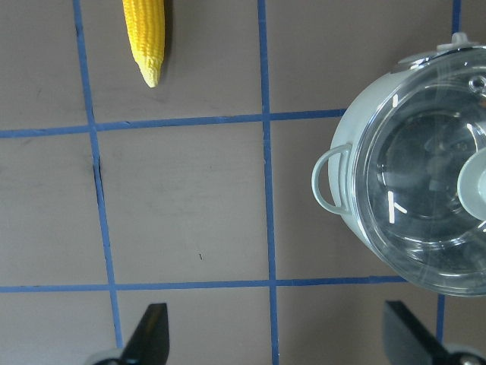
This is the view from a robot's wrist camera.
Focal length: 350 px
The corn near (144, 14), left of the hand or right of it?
left
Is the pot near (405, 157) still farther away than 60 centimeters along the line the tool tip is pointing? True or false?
false
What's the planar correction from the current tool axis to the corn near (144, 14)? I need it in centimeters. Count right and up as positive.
(-13.2, 23.0)
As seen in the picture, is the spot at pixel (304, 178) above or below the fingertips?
above
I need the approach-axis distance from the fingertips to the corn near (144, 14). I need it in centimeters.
28.3
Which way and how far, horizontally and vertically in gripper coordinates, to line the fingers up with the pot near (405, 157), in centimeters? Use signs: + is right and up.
(17.6, 6.1)
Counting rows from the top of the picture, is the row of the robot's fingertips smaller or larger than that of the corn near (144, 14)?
larger
